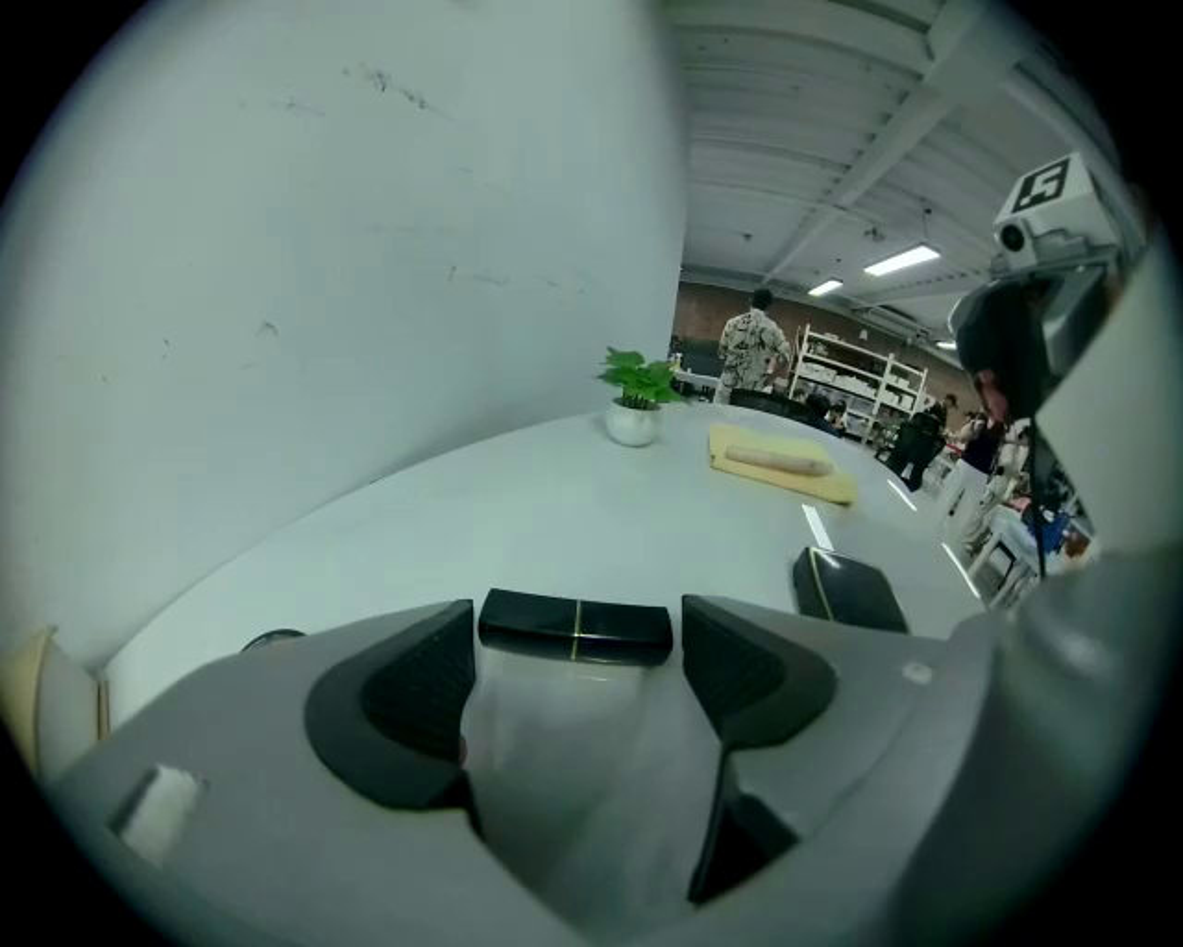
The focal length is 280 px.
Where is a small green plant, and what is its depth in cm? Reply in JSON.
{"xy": [647, 385], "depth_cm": 25.6}
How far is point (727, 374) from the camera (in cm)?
207.9
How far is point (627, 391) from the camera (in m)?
0.25
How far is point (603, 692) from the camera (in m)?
0.09
